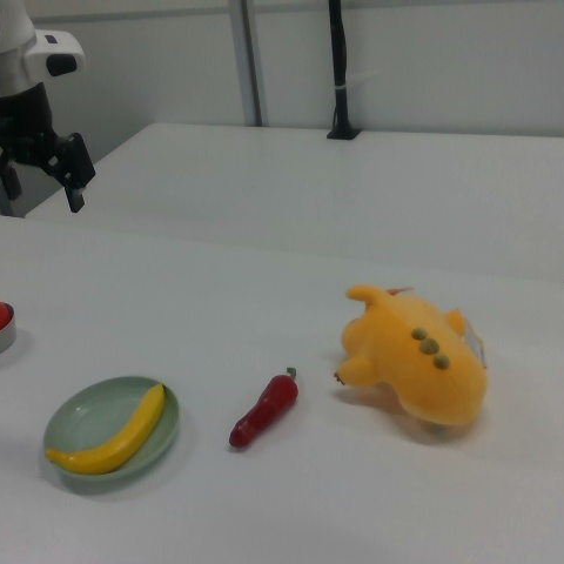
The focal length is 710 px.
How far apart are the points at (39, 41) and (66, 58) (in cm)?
3.3
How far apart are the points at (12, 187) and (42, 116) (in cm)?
13.8
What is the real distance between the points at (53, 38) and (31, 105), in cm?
7.8
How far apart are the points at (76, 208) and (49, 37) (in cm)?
20.5
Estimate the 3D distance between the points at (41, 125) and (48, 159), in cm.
4.8
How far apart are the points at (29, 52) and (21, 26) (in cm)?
2.6
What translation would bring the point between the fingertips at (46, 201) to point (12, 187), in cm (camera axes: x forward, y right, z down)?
-0.1, -4.3, -1.8
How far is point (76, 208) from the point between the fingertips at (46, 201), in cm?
5.0
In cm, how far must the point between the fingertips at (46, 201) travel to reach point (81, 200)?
5.6
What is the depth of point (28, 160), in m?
0.853
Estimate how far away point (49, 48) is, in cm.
76.4
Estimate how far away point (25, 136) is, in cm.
80.4
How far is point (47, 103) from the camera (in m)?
0.818
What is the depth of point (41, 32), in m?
0.795
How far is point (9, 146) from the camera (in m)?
0.837
